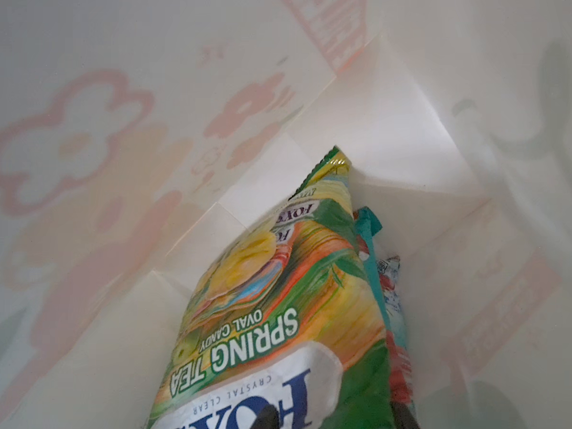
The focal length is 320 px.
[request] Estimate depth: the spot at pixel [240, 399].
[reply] 0.114 meters.
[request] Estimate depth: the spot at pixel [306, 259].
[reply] 0.139 meters.
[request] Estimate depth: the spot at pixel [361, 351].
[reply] 0.102 meters.
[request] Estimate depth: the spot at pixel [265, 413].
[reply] 0.086 meters.
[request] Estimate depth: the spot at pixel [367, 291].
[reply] 0.119 meters.
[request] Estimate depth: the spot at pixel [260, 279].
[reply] 0.152 meters.
